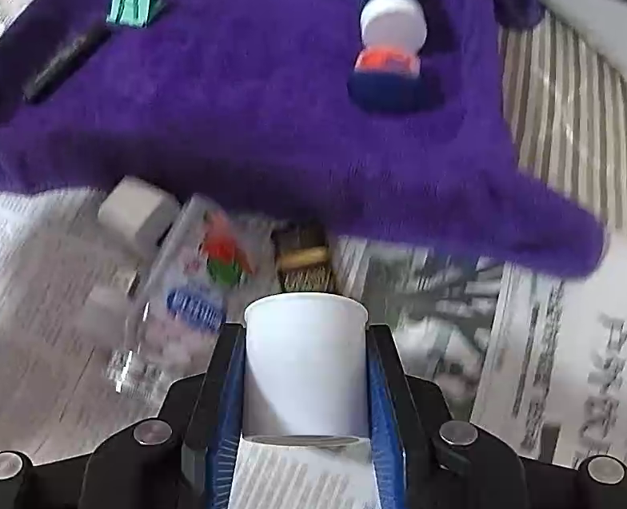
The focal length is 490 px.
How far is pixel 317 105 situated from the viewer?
0.816ft

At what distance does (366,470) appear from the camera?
0.17 meters

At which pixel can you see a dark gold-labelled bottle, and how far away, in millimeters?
(305, 259), 201 millimeters

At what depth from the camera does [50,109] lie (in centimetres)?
27.8

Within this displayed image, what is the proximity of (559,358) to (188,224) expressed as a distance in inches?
6.10

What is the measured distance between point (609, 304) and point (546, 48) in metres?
0.17

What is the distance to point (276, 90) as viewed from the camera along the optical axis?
0.26 m

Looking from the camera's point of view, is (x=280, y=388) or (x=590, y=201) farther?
(x=590, y=201)

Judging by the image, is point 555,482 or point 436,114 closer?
point 555,482

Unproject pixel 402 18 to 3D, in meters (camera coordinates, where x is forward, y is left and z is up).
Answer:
(0.235, -0.048, 0.124)

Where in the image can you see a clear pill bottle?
[184, 303]

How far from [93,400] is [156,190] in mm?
97

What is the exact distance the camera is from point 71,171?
231mm

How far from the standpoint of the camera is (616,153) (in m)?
0.22

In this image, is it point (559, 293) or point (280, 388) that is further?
point (559, 293)

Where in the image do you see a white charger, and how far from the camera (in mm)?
(136, 215), 201 mm

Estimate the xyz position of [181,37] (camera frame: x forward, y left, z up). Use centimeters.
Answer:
(29.4, 8.8, 14.3)

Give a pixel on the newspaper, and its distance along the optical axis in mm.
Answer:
[600, 351], 172 mm

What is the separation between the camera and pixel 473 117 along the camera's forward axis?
201mm

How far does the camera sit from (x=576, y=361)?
0.17 m

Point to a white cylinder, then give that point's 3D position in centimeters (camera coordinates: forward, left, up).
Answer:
(305,359), at (10.2, 0.2, -2.2)

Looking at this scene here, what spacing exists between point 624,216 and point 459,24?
0.488 ft
